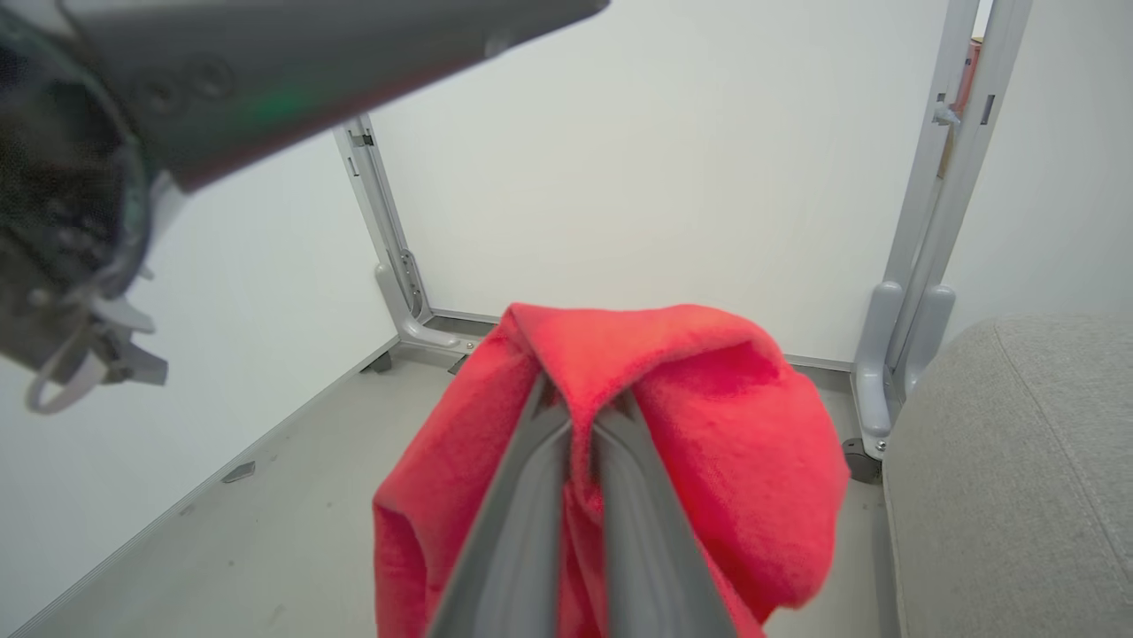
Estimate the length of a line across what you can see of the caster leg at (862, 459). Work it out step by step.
Actual size ≈ 6.6 cm
Endpoints: (856, 438), (870, 483)
Size in pixels = √((870 - 856)² + (483 - 438)²) = 47 px
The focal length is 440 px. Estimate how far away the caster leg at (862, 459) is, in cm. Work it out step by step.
Distance = focal length × actual size / size in pixels = 440 × 6.6 / 47 = 61.8 cm
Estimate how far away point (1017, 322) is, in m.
0.387
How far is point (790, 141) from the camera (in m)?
0.623
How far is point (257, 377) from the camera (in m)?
0.729
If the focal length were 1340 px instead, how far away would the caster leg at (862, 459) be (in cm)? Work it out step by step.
Distance = focal length × actual size / size in pixels = 1340 × 6.6 / 47 = 188.2 cm
